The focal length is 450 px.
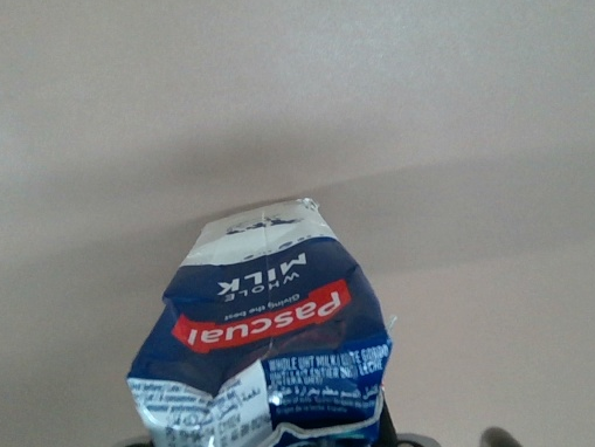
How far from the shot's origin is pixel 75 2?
1.020 ft

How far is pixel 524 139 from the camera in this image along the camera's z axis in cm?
33.6

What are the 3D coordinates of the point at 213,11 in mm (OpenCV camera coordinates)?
(-57, -143, 312)

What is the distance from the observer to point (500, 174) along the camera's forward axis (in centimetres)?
34.3

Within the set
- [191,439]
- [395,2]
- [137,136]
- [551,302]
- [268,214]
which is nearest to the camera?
[191,439]

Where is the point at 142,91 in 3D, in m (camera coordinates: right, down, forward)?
(-0.110, -0.093, 0.327)

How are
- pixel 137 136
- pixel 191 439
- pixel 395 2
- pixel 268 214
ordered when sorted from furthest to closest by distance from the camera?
pixel 137 136 > pixel 395 2 > pixel 268 214 > pixel 191 439

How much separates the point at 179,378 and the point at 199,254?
10.7 centimetres

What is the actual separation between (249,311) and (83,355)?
0.986 feet

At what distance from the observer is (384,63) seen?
32.1 centimetres

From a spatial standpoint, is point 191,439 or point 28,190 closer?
point 191,439

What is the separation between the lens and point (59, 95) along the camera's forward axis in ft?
1.07

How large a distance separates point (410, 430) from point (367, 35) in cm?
33.9

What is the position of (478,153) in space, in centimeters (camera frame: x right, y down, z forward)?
(13.7, -5.2, 33.9)

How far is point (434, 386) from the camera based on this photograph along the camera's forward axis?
1.295 ft

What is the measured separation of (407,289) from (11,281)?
320 millimetres

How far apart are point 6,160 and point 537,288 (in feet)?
1.40

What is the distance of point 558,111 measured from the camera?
0.33 m

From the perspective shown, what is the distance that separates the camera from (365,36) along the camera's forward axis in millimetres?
316

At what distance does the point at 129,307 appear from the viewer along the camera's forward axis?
1.220 ft

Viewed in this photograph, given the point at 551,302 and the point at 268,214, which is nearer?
the point at 268,214

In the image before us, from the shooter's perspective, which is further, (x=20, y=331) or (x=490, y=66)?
(x=20, y=331)

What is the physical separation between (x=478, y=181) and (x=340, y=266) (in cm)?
21.9
